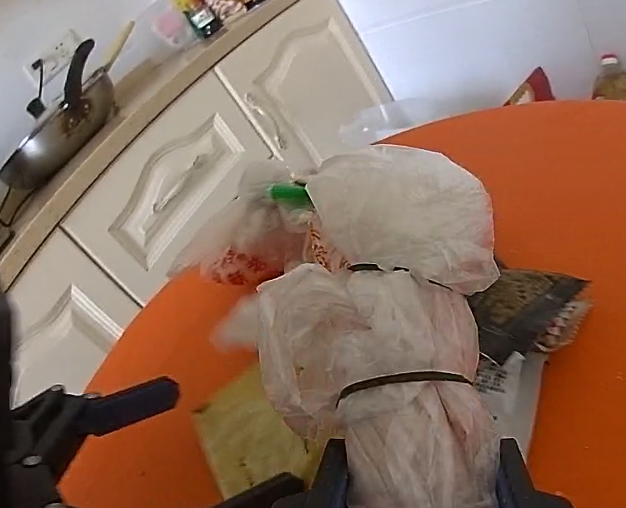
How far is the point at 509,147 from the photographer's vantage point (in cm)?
30.3

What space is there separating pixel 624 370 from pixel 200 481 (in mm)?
209

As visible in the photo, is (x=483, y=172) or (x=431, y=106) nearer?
(x=483, y=172)

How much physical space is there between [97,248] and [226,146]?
0.308 meters

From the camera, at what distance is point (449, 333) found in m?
0.108

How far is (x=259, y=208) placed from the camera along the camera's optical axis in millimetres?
291

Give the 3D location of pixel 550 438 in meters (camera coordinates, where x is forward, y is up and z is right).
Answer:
(0.158, -0.064, 0.082)

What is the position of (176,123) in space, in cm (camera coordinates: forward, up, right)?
(87.2, 23.3, -24.7)

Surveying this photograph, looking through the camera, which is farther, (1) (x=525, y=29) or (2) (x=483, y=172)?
(1) (x=525, y=29)

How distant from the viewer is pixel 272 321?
0.116m

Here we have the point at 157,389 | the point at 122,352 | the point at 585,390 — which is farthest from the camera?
the point at 122,352

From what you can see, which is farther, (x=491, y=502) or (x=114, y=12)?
(x=114, y=12)

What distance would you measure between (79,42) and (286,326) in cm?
147.9

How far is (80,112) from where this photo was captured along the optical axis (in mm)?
907

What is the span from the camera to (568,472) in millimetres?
145

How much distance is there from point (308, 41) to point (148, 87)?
351 mm

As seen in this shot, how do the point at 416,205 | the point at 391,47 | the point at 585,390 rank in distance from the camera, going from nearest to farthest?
the point at 416,205, the point at 585,390, the point at 391,47

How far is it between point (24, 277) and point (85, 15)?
37.42 inches

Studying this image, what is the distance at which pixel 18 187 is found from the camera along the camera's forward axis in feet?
3.118

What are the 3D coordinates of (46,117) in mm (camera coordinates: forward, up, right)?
(897, 280, -536)

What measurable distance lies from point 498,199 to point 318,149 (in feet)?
2.784

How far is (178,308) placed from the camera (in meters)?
0.393

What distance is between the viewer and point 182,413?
294 mm
